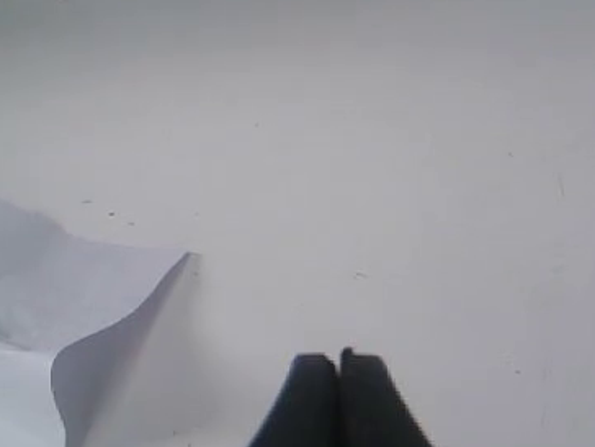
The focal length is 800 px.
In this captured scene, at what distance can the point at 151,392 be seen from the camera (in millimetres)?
304

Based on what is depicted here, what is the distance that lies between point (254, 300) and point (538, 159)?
0.178 metres

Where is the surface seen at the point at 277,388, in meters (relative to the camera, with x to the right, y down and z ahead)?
(-0.008, 0.062, 0.304)

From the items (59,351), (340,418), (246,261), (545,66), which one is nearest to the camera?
(340,418)

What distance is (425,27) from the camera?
530 millimetres

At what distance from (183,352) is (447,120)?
21.1 cm

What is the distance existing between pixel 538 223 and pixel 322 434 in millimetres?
309

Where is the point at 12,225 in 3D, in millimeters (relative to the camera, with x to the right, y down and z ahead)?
(-127, 1, 367)

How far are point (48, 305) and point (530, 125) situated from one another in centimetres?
27.2

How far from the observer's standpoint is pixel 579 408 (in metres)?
0.297

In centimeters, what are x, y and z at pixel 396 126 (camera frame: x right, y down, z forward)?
(5.5, -5.3, 44.1)

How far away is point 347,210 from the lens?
0.385 metres

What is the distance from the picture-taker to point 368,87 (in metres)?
0.473

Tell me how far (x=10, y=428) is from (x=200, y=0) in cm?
35.4

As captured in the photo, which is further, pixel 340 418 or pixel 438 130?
pixel 438 130

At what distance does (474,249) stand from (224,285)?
4.50 inches

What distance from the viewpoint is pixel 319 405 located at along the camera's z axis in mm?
99

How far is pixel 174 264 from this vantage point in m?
0.354

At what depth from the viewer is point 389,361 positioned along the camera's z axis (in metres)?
0.314

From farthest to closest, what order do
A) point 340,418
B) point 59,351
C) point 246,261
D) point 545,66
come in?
point 545,66 → point 246,261 → point 59,351 → point 340,418

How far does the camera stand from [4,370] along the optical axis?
0.281 m

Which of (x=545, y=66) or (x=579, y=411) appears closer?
(x=579, y=411)
